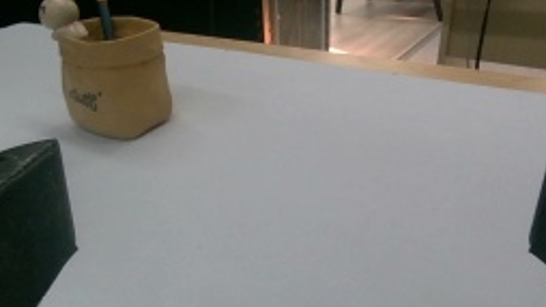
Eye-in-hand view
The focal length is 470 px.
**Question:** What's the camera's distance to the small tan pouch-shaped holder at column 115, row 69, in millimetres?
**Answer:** about 327 millimetres

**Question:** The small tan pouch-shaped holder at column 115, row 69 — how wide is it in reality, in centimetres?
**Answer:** about 7.7 centimetres

